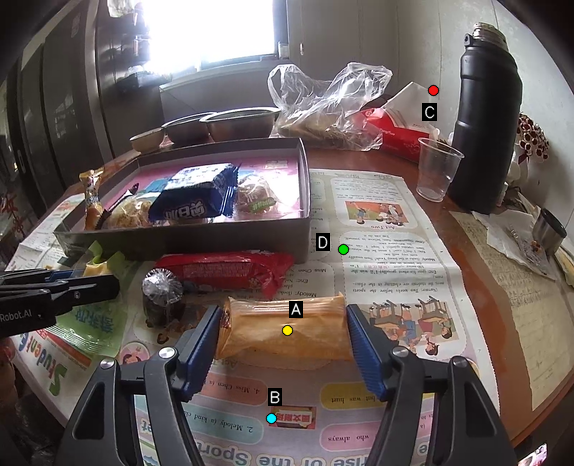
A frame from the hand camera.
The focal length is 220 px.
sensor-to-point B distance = 0.09 metres
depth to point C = 0.65 metres
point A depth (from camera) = 0.10 metres
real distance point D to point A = 0.10 metres
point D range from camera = 0.18 metres
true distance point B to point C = 1.24 metres
